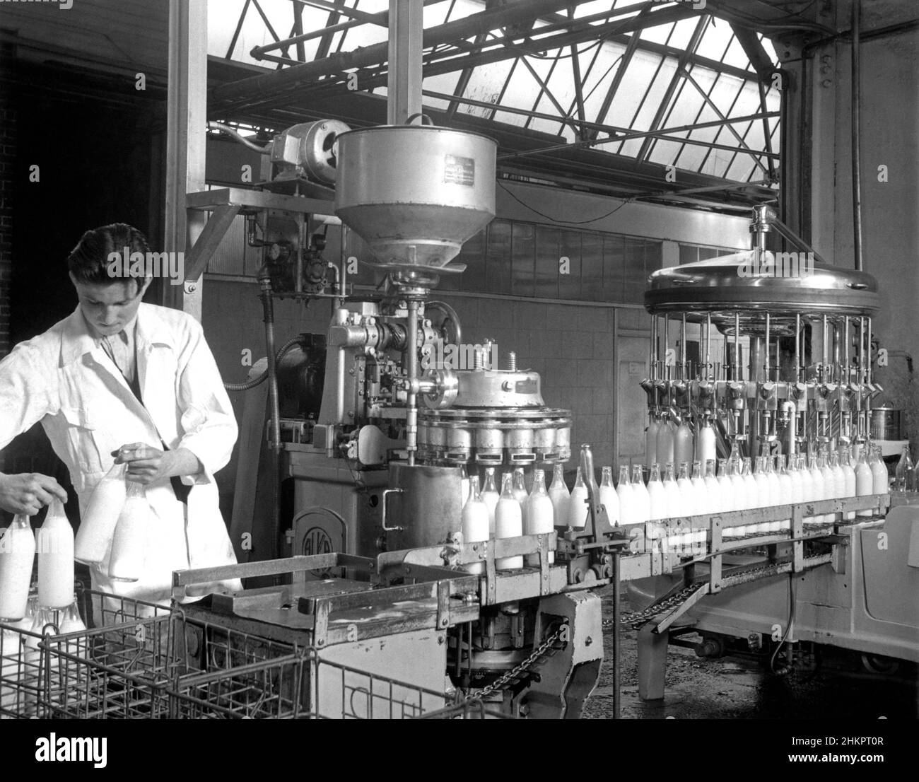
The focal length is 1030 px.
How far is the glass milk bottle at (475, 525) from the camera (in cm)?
283.4
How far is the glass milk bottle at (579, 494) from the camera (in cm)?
303.5
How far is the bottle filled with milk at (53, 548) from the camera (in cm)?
199.5
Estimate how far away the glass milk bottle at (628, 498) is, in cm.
323.6
